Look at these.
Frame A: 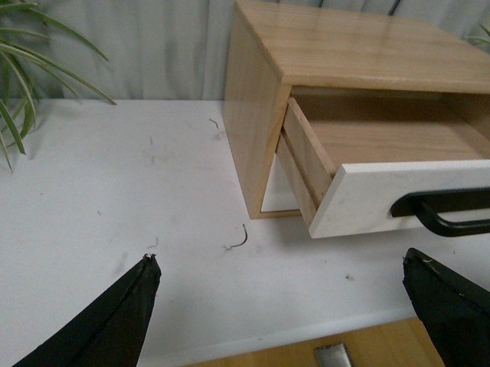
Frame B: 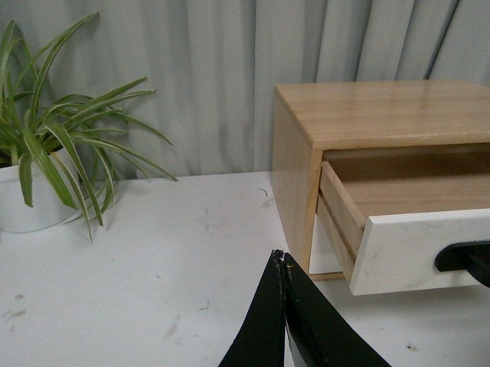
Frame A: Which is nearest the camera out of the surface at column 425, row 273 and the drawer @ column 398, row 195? surface at column 425, row 273
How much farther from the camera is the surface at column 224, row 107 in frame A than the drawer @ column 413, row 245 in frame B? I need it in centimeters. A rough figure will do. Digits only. 33
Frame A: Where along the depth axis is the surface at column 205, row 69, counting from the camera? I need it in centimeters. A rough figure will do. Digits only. 56
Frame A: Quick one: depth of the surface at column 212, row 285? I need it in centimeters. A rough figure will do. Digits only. 34
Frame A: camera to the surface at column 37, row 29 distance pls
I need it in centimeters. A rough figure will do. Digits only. 45
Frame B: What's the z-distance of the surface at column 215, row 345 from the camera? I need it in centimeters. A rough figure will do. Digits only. 34
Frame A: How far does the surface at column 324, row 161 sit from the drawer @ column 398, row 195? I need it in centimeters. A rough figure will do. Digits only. 6
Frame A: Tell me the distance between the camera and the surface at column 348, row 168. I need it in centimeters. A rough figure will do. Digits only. 21
